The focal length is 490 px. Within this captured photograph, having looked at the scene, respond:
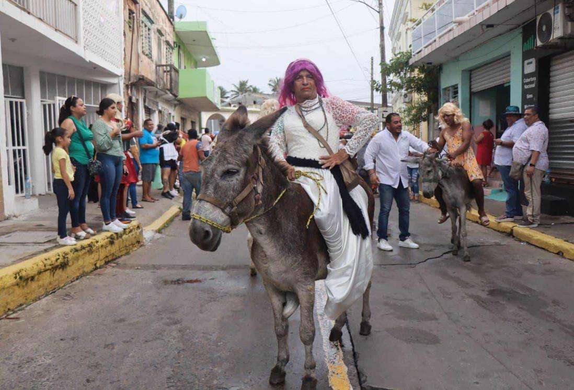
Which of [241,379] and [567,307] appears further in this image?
[567,307]

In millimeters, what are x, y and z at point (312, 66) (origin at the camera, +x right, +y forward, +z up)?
(186, 3627, 946)

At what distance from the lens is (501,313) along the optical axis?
15.6ft

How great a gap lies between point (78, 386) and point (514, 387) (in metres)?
2.88

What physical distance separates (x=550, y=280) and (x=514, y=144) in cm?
400

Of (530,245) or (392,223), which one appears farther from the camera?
(392,223)

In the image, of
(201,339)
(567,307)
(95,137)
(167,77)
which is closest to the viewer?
(201,339)

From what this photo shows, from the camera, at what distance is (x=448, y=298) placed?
5.23m

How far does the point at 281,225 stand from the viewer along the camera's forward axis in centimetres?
302

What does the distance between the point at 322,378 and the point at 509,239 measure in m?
6.11

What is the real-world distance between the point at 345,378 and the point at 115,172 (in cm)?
509

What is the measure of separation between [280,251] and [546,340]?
8.49ft

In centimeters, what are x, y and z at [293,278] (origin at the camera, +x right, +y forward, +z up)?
(4, 306, -52)

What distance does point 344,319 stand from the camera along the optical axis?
152 inches

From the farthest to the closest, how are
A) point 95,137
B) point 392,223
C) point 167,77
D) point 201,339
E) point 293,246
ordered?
1. point 167,77
2. point 392,223
3. point 95,137
4. point 201,339
5. point 293,246

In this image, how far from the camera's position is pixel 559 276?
6.08m

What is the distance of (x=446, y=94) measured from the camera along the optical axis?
59.2 feet

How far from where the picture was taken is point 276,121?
284 centimetres

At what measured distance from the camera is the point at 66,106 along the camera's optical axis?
6.80 m

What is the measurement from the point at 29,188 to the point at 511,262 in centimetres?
978

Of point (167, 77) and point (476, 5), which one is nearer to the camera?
point (476, 5)

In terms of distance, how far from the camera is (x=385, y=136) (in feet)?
24.7

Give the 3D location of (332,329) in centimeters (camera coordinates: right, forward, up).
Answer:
(35, 380, -104)
